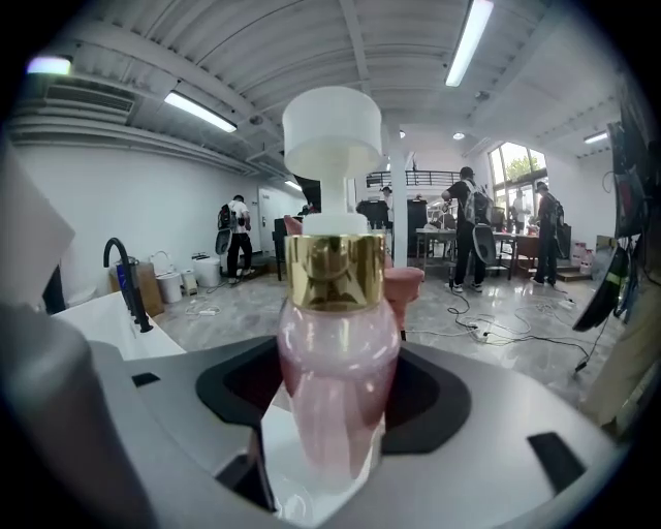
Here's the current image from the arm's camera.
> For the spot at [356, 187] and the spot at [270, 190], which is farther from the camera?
The spot at [270, 190]
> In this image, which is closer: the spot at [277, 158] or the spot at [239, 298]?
The spot at [239, 298]
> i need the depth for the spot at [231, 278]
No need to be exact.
2.6 m
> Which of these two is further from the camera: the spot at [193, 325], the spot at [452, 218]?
The spot at [452, 218]
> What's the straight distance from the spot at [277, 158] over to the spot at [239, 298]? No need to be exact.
3.2 m
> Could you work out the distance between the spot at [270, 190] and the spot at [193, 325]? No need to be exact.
4.7 m
